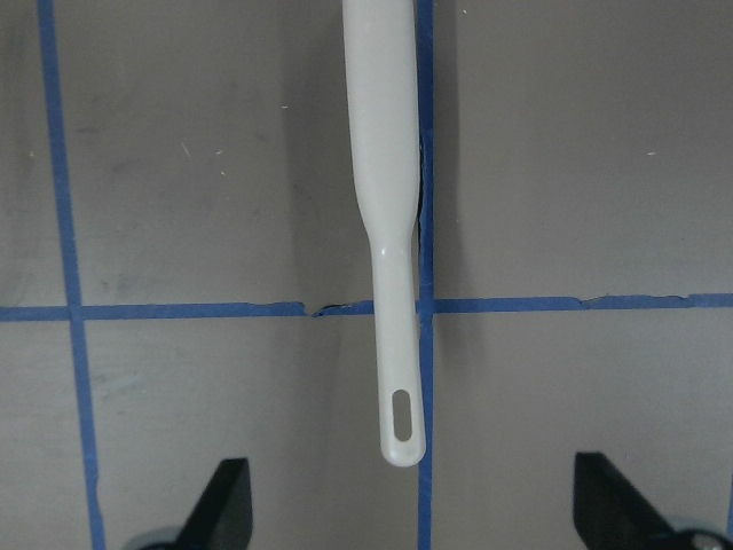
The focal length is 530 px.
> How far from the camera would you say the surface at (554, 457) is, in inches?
around 15.3 in
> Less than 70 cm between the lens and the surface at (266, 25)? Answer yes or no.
yes
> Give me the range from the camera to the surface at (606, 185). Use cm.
around 35.7 cm
